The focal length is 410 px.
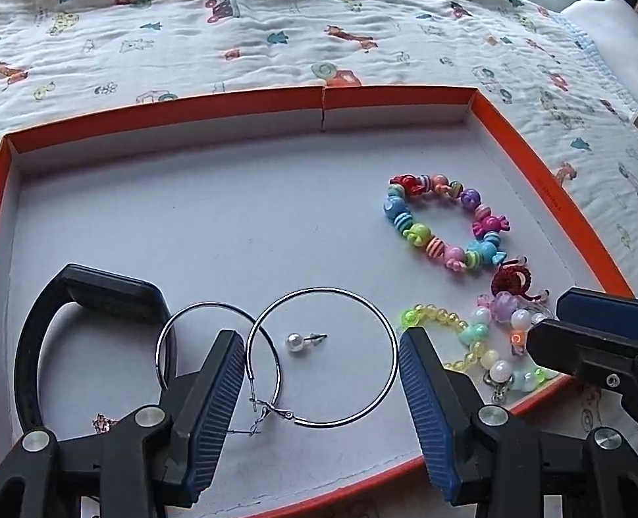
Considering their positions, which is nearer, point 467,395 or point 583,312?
point 467,395

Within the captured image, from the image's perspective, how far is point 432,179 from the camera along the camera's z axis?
0.713ft

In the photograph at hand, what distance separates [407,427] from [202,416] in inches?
3.84

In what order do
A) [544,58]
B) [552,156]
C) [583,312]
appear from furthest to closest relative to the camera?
[544,58] > [552,156] > [583,312]

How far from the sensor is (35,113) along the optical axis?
20.0 cm

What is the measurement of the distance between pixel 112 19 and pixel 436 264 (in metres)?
0.32

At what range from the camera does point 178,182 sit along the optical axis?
195 mm

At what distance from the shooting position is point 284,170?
0.695 ft

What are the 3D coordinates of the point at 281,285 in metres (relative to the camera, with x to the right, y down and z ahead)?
(-0.016, 0.012, 0.175)

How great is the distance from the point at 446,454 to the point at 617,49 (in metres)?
0.63

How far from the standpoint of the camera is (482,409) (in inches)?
3.14

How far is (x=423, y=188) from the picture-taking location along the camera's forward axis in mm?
211

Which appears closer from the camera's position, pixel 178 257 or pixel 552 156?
pixel 178 257

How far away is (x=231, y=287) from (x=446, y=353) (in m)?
0.10

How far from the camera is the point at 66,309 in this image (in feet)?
0.49

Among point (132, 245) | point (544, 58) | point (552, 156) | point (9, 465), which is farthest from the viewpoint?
point (544, 58)

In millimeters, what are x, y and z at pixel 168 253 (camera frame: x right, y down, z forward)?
(-67, -2, 173)

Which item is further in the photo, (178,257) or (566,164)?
(566,164)

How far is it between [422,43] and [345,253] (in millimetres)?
259

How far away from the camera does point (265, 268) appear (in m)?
0.18

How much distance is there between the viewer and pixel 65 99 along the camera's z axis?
21.1 cm

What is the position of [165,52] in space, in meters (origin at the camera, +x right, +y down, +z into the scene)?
(-0.113, -0.149, 0.253)

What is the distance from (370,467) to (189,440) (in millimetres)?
90
